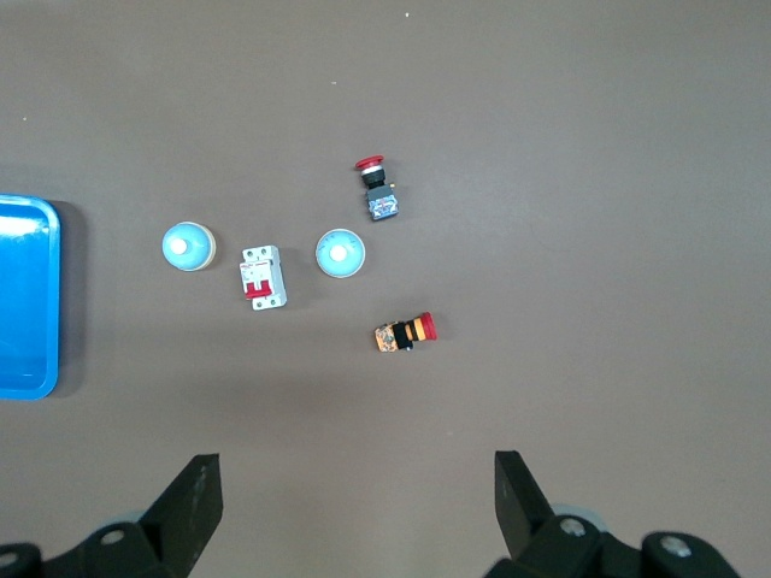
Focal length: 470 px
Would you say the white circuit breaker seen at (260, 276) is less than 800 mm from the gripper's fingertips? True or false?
true

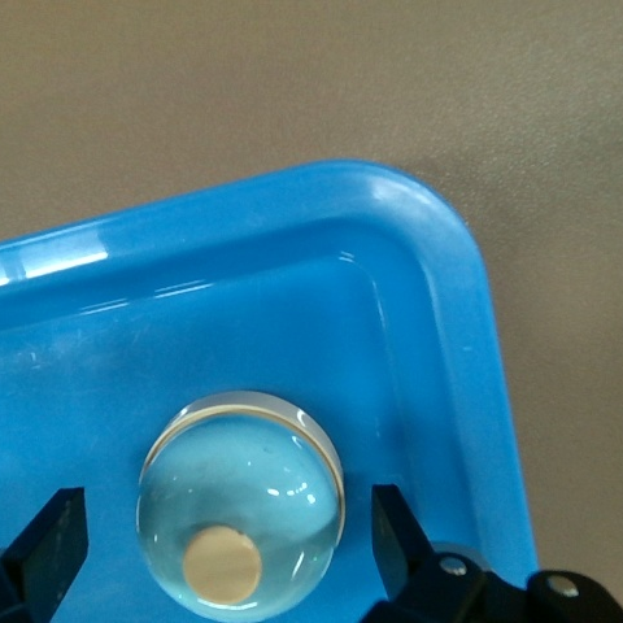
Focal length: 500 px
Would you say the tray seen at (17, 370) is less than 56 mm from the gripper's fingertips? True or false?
false

